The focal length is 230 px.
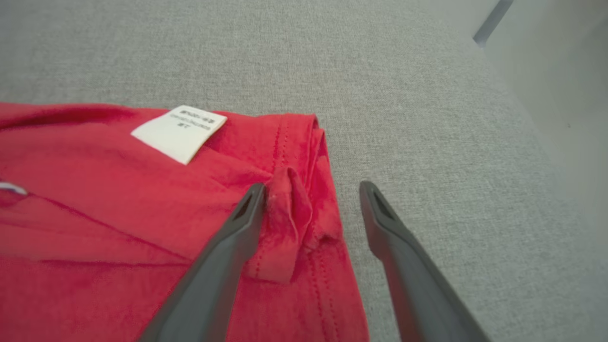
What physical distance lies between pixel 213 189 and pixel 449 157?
139 mm

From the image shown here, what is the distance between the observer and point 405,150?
0.143 m

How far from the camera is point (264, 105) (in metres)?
0.141

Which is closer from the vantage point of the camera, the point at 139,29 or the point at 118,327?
the point at 118,327

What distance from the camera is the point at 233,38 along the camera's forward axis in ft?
0.547

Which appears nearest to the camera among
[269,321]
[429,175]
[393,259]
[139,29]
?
[393,259]

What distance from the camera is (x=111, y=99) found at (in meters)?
0.129

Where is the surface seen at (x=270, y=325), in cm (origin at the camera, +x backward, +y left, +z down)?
(-9.0, 1.3, 6.0)

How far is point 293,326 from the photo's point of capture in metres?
0.091

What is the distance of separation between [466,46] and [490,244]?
203mm

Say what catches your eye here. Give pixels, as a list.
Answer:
- label [180,132]
- garment [119,204]

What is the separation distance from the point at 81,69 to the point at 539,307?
11.44 inches

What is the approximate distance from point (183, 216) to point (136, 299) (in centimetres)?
3.7

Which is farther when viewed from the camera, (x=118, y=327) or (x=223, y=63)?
(x=223, y=63)

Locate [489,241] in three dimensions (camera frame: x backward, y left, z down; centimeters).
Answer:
(-12.5, -10.1, 3.9)

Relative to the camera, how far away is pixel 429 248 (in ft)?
0.384

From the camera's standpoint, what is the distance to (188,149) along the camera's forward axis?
0.100 metres

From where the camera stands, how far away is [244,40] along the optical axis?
0.549ft
